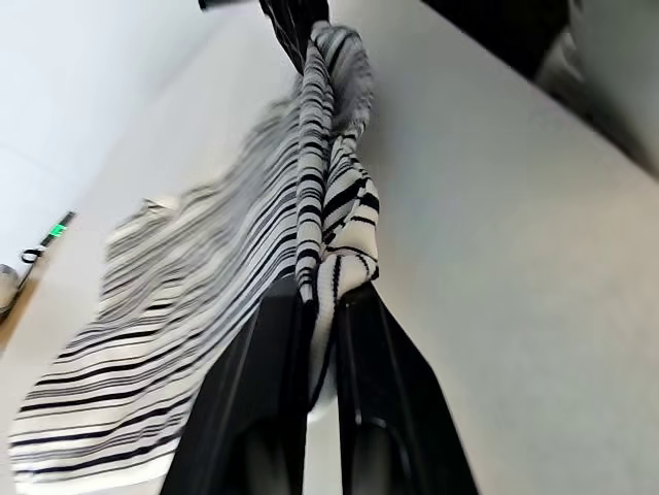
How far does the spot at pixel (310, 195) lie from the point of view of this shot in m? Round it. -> It's roughly 0.10 metres from the lens.
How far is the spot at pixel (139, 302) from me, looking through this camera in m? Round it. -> Approximately 0.25 metres.
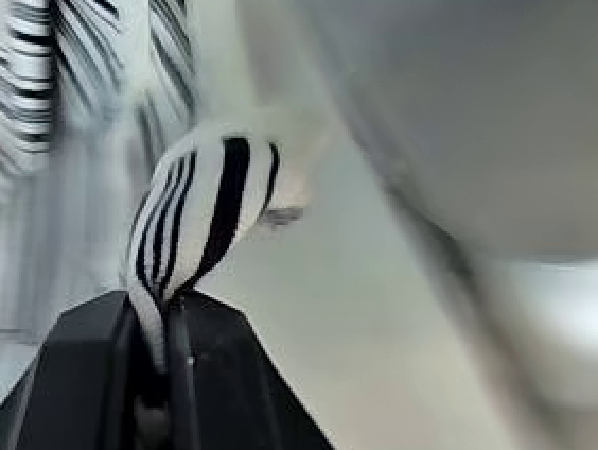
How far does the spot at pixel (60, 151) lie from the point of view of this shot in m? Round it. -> It's roughly 0.24 metres from the lens.
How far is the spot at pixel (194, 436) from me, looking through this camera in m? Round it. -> Approximately 0.06 metres.
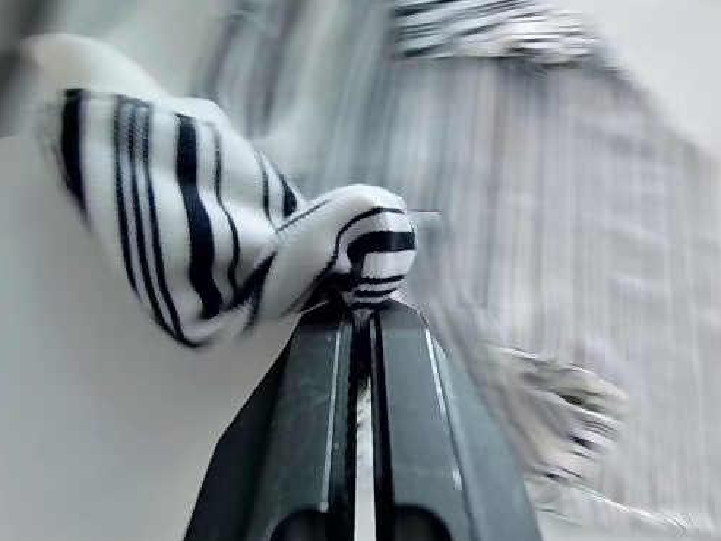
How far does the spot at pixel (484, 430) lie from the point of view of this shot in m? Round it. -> It's roughly 0.06 metres from the lens.
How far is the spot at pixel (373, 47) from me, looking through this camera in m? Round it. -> Approximately 0.20 metres.
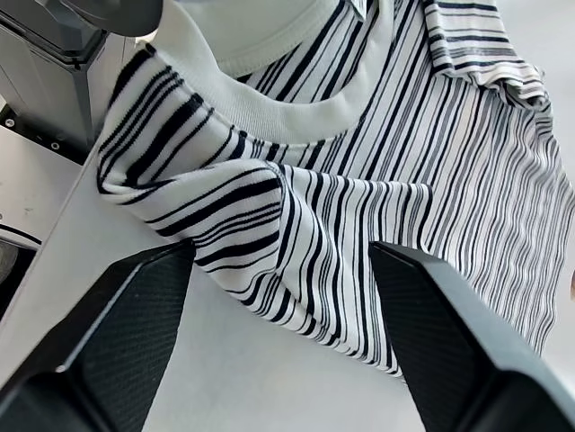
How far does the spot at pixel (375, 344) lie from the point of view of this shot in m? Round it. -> It's roughly 0.17 metres from the lens.
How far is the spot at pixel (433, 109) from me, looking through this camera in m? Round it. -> Approximately 0.20 metres.
